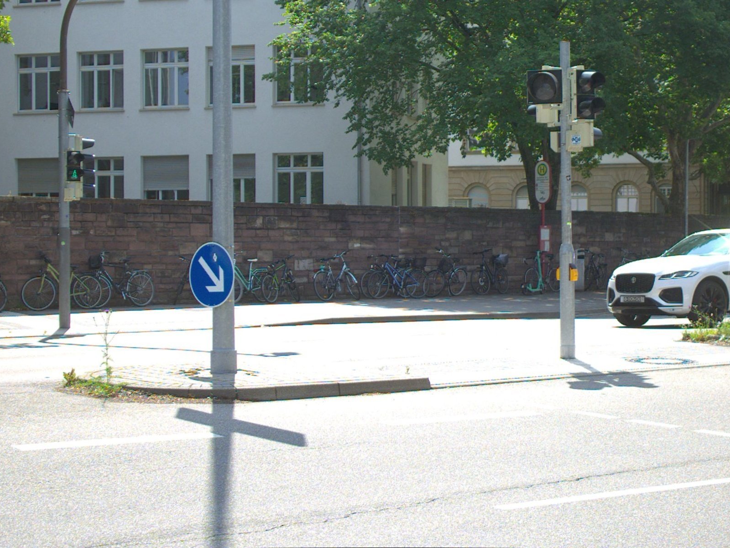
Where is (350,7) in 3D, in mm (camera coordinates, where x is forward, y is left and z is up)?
(39964, 368, 6751)

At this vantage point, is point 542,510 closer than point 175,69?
Yes

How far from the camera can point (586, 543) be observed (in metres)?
7.77

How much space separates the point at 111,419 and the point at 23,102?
42598mm

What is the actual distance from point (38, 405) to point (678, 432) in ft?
17.1

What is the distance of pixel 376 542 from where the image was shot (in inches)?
306

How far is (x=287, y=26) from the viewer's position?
5016 cm

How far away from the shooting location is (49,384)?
49.1 feet

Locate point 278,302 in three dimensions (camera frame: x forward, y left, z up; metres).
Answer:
(35.21, 1.95, -0.62)

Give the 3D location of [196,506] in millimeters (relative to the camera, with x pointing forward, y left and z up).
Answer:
(8563, 920, -1259)

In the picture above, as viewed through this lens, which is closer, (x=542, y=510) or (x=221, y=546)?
(x=221, y=546)

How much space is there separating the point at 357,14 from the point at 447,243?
22.2 feet

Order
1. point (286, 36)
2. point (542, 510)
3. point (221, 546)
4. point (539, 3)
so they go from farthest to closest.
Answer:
point (286, 36), point (539, 3), point (542, 510), point (221, 546)

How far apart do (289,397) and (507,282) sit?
28.0 m

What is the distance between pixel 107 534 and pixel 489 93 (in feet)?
107

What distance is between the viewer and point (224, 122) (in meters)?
50.8

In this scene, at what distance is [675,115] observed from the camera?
48350mm

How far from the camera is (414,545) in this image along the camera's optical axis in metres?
7.74

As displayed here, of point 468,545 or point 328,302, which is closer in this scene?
point 468,545

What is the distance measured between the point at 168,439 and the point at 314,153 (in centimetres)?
3922

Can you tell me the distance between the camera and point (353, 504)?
28.8 ft

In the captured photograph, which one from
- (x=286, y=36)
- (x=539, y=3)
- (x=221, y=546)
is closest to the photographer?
(x=221, y=546)

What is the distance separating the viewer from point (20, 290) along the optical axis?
101ft
